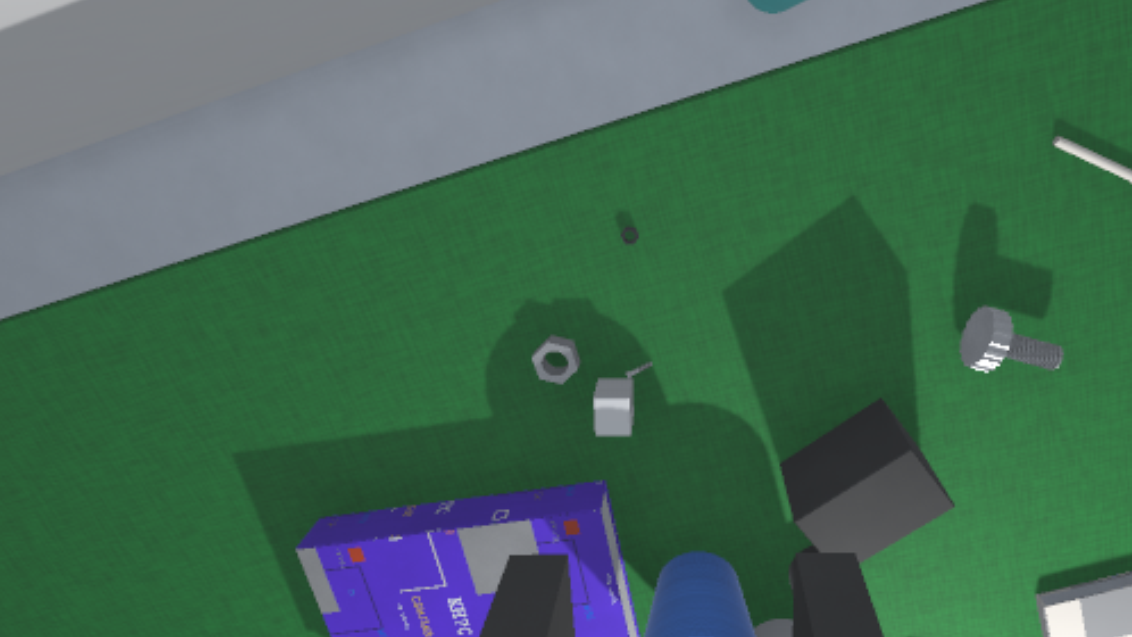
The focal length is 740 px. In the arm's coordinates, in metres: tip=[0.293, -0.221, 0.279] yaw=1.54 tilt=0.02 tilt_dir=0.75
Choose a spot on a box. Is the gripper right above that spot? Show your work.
Box: pixel (862, 485)
Where the gripper would land: (682, 261)
Error right in the image ~ 0.103 m
Error up in the image ~ -0.118 m
Image right, in the arm's axes = (cos(yaw), sin(yaw)) = (cos(1.54), sin(1.54)) = (0.031, 1.000)
Image up, in the arm's axes = (-sin(yaw), cos(yaw)) = (-1.000, 0.031)
Move = error right * image right + error up * image up = 0.103 * (0.031, 1.000) + (-0.118) * (-1.000, 0.031) = (0.121, 0.099) m
Target = tip + move = (0.293, -0.221) + (0.121, 0.099) = (0.414, -0.122) m
Distance to move = sqrt(0.121**2 + 0.099**2) = 0.156 m
Lined up (within 0.02 m)? 0.156 >= 0.02, so no
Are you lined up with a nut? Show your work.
Nut: pixel (555, 371)
Where the gripper would land: (682, 261)
Error right in the image ~ -0.082 m
Error up in the image ~ -0.069 m
Image right, in the arm's axes = (cos(yaw), sin(yaw)) = (cos(1.54), sin(1.54)) = (0.031, 1.000)
Image up, in the arm's axes = (-sin(yaw), cos(yaw)) = (-1.000, 0.031)
Move = error right * image right + error up * image up = -0.082 * (0.031, 1.000) + (-0.069) * (-1.000, 0.031) = (0.066, -0.084) m
Target = tip + move = (0.293, -0.221) + (0.066, -0.084) = (0.359, -0.305) m
Distance to move = sqrt(0.066**2 + (-0.084)**2) = 0.107 m
Lined up (within 0.02 m)? 0.107 >= 0.02, so no
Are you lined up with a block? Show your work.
Block: pixel (614, 408)
Where the gripper would land: (682, 261)
Error right in the image ~ -0.042 m
Error up in the image ~ -0.083 m
Image right, in the arm's axes = (cos(yaw), sin(yaw)) = (cos(1.54), sin(1.54)) = (0.031, 1.000)
Image up, in the arm's axes = (-sin(yaw), cos(yaw)) = (-1.000, 0.031)
Move = error right * image right + error up * image up = -0.042 * (0.031, 1.000) + (-0.083) * (-1.000, 0.031) = (0.082, -0.045) m
Target = tip + move = (0.293, -0.221) + (0.082, -0.045) = (0.375, -0.266) m
Distance to move = sqrt(0.082**2 + (-0.045)**2) = 0.094 m
Lined up (within 0.02 m)? 0.094 >= 0.02, so no
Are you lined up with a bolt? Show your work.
Bolt: pixel (999, 342)
Where the gripper would land: (682, 261)
Error right in the image ~ 0.183 m
Error up in the image ~ -0.042 m
Image right, in the arm's axes = (cos(yaw), sin(yaw)) = (cos(1.54), sin(1.54)) = (0.031, 1.000)
Image up, in the arm's axes = (-sin(yaw), cos(yaw)) = (-1.000, 0.031)
Move = error right * image right + error up * image up = 0.183 * (0.031, 1.000) + (-0.042) * (-1.000, 0.031) = (0.048, 0.182) m
Target = tip + move = (0.293, -0.221) + (0.048, 0.182) = (0.341, -0.039) m
Distance to move = sqrt(0.048**2 + 0.182**2) = 0.188 m
Lined up (within 0.02 m)? 0.188 >= 0.02, so no
